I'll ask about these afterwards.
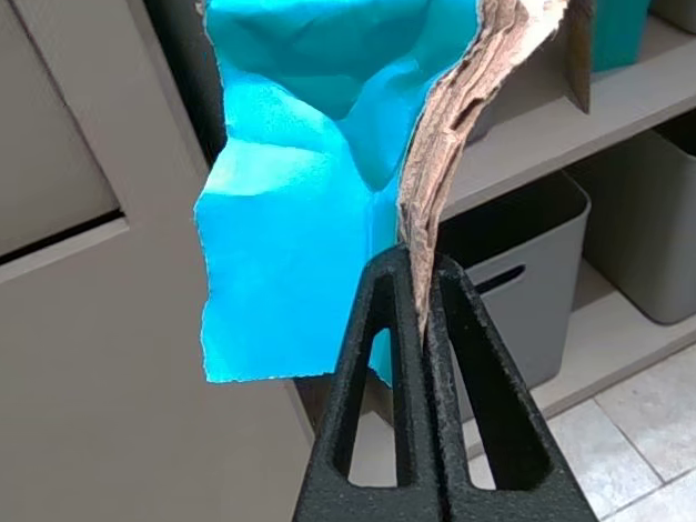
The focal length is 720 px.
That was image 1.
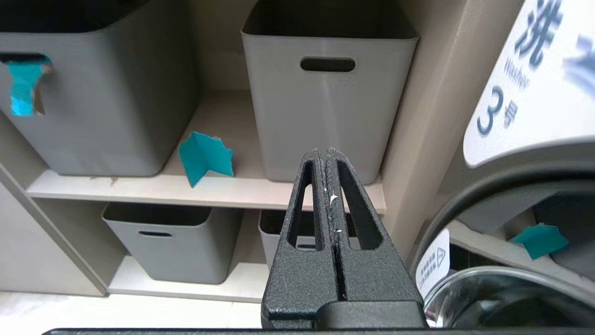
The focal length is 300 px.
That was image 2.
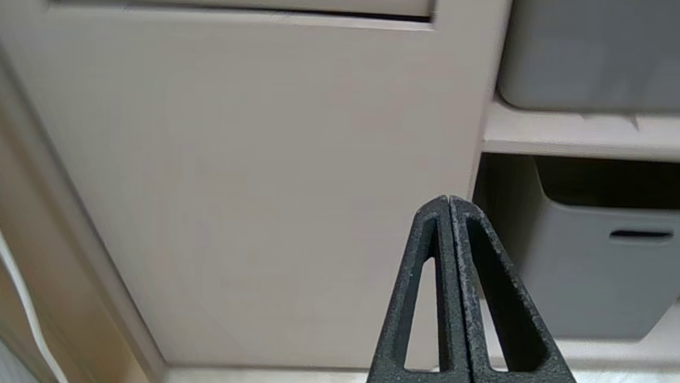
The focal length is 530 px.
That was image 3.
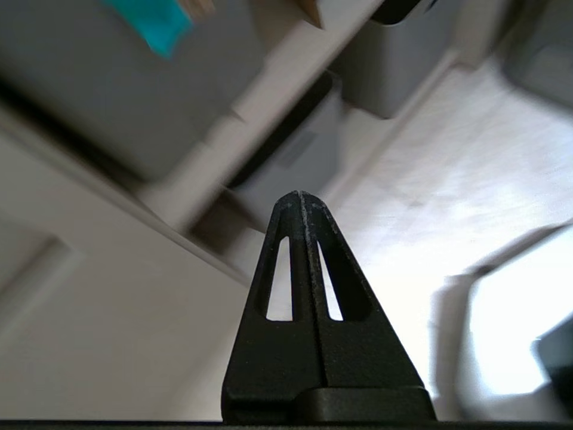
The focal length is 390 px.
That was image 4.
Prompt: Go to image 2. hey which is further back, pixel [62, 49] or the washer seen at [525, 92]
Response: pixel [62, 49]

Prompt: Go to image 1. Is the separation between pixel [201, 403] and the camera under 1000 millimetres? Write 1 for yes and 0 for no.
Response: 1

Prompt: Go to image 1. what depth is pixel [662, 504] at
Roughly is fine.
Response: ~854 millimetres

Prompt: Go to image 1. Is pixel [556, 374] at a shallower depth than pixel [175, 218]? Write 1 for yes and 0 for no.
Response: 0

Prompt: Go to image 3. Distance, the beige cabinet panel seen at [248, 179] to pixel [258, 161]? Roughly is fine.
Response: ~26 millimetres

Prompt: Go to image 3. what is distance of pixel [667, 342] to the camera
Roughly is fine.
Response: ~785 millimetres

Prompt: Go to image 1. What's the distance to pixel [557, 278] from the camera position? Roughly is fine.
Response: ~782 millimetres

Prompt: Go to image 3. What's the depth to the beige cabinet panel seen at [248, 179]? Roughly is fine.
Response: ~554 millimetres

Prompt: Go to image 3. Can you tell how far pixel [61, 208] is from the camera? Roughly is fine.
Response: ~565 millimetres

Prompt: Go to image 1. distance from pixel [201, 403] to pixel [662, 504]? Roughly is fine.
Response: ~578 millimetres

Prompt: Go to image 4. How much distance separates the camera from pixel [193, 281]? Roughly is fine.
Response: ~570 millimetres

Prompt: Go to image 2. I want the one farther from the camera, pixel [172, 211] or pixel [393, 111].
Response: pixel [172, 211]

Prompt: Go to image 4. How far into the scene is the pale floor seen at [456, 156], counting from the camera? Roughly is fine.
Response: ~912 millimetres

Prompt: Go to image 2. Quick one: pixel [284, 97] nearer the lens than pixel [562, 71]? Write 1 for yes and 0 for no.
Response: 0

